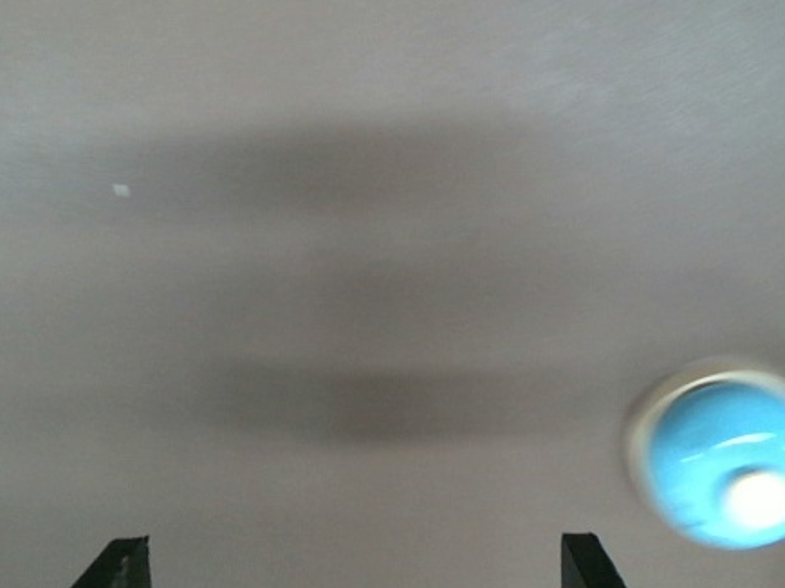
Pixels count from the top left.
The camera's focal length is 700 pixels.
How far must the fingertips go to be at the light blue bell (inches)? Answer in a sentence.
The light blue bell is located 5.3 inches from the end effector's fingertips.
